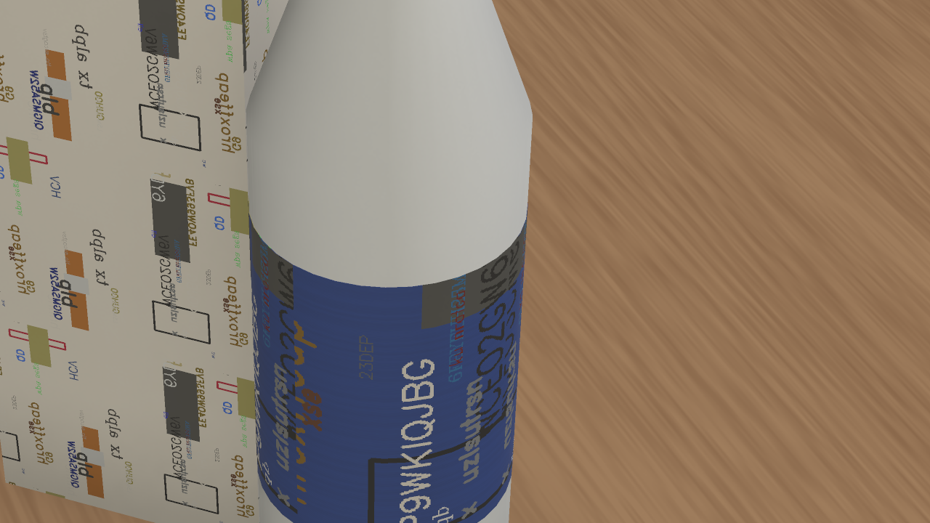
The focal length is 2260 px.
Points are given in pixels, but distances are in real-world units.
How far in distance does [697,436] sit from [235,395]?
136 millimetres

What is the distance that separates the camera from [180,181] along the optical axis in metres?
0.500

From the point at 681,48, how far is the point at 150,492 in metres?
0.278

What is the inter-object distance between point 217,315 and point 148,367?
28 millimetres

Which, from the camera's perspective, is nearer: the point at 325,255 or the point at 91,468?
the point at 325,255

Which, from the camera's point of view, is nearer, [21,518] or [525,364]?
[21,518]

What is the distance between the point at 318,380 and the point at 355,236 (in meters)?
0.042

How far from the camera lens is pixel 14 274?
53.4cm

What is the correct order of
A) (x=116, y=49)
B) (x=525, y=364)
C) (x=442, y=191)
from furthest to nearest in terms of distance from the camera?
1. (x=525, y=364)
2. (x=116, y=49)
3. (x=442, y=191)

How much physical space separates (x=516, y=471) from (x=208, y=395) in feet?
0.310

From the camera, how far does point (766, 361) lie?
628mm

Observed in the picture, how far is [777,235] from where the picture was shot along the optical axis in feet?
2.215

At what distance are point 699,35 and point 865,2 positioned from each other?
0.213ft

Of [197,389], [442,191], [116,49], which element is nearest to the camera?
[442,191]

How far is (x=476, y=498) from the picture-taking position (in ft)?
1.678

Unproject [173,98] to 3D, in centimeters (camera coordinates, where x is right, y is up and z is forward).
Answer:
(-6.3, 3.5, 48.7)

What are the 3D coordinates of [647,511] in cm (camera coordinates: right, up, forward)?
(4.7, -6.4, 57.9)

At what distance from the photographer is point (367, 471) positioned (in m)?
0.495

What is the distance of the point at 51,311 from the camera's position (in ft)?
1.762

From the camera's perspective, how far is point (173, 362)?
21.01 inches

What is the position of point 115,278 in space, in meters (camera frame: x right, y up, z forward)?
(-0.081, -0.004, 0.524)

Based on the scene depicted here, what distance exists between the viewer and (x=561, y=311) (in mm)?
643
